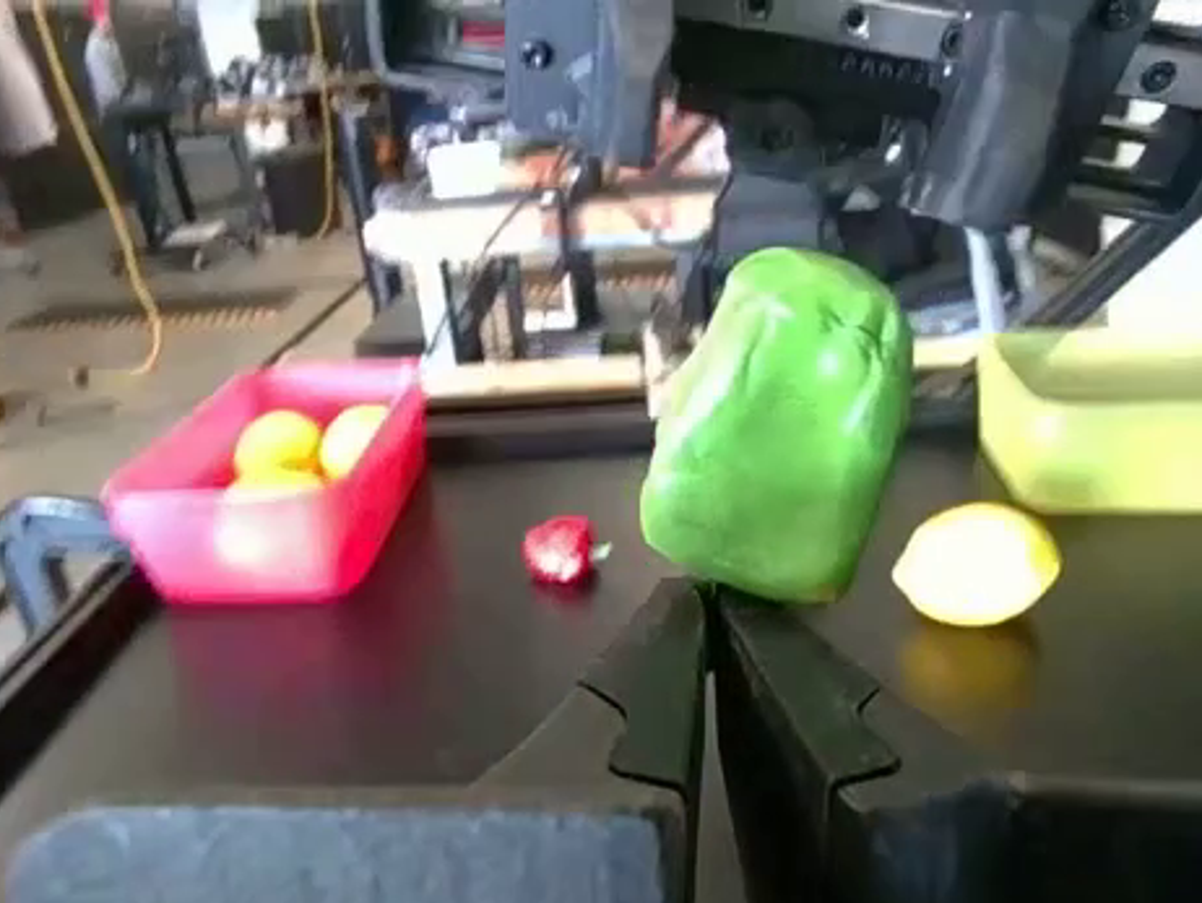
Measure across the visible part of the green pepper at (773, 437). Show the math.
Real size ≈ 4.1 cm
Edge pixels: (726, 585), (832, 255)
Size in pixels = √((832 − 726)² + (585 − 255)²) = 347 px
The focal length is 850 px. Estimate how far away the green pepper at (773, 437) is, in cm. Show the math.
Depth = focal length × real size / size in pixels = 850 × 4.1 / 347 = 10.0 cm
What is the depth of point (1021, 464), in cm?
48.0
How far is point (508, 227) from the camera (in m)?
1.535
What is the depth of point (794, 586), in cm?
9.9
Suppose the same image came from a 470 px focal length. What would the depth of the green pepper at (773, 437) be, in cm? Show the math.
Depth = focal length × real size / size in pixels = 470 × 4.1 / 347 = 5.6 cm
